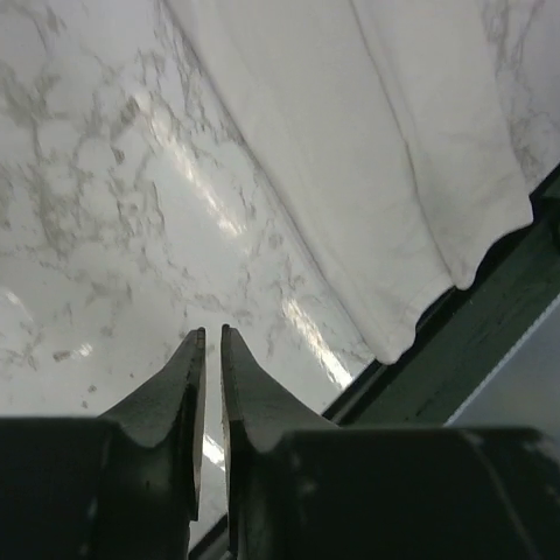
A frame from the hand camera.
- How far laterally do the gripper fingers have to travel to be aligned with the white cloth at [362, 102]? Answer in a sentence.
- The side offset from the fingertips to the white cloth works out to 0.106 m right.
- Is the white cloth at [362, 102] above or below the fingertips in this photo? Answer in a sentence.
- In the photo, the white cloth at [362, 102] is above the fingertips.
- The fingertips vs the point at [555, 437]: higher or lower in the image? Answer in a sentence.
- In the image, the fingertips appear higher than the point at [555, 437].
